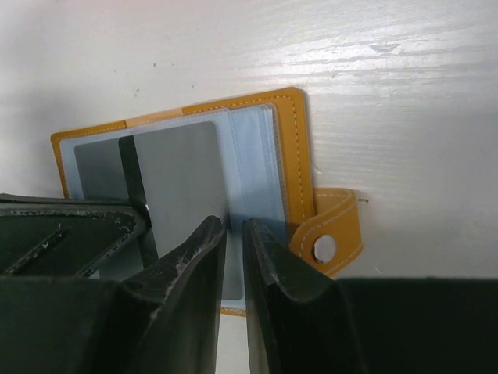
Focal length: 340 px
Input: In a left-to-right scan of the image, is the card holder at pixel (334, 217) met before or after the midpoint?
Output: After
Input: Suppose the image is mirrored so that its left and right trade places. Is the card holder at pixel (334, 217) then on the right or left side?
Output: Left
